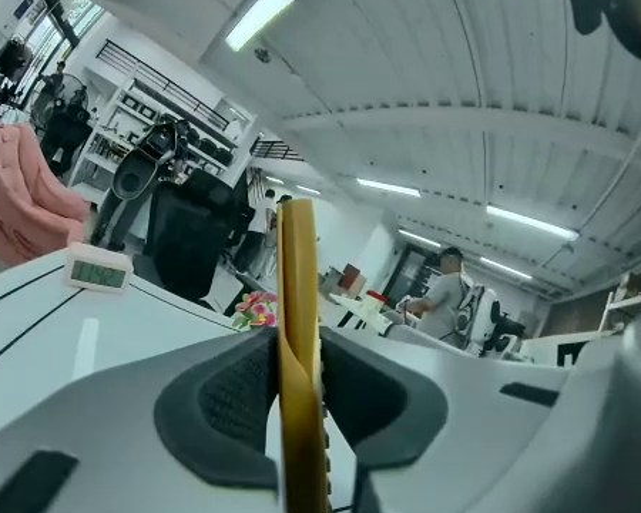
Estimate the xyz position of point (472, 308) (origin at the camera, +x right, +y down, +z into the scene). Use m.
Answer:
(1.193, 0.431, 1.540)

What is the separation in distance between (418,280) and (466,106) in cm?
381.2

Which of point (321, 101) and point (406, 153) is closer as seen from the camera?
point (321, 101)

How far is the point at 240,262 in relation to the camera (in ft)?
11.444

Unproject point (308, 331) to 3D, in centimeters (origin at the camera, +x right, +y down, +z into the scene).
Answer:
(-0.5, 3.4, 9.7)

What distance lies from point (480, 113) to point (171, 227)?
8.679 feet

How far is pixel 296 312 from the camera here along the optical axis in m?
0.098

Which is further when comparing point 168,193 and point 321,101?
point 321,101

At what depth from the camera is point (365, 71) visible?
1.782m

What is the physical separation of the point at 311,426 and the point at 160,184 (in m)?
1.124

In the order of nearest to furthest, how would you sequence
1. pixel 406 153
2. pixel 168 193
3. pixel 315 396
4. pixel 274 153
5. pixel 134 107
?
pixel 315 396
pixel 168 193
pixel 134 107
pixel 406 153
pixel 274 153

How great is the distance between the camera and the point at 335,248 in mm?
4942

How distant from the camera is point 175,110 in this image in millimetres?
2121

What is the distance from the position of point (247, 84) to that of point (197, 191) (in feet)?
10.250

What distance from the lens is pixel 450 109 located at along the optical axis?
172.2cm

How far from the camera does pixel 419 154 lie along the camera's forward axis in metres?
2.800

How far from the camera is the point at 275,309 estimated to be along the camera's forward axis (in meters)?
0.468

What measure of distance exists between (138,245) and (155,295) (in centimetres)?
218.2

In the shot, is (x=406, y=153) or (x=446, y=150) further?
(x=406, y=153)

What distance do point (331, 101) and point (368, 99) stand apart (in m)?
0.595

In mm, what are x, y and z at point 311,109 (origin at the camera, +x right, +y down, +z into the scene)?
(-100, -2290, 2876)

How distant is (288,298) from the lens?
9.9 centimetres

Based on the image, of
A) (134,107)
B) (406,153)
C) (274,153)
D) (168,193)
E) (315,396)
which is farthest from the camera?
(274,153)
